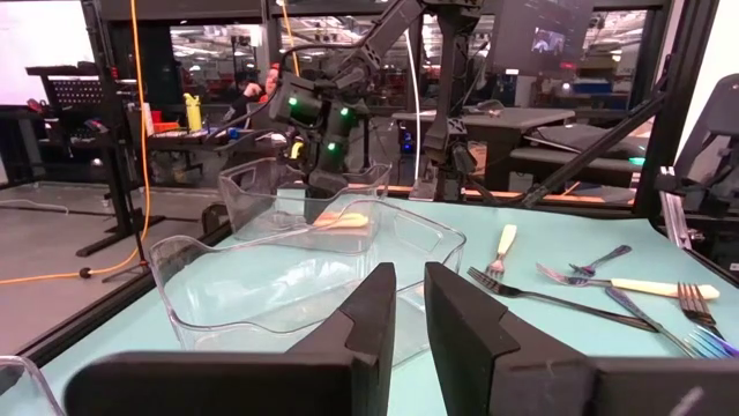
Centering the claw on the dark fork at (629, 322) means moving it 26.6cm right and 19.3cm down.
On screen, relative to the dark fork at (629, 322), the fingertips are higher.
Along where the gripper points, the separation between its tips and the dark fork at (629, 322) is 23.9cm.
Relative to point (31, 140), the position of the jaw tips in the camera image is lower.
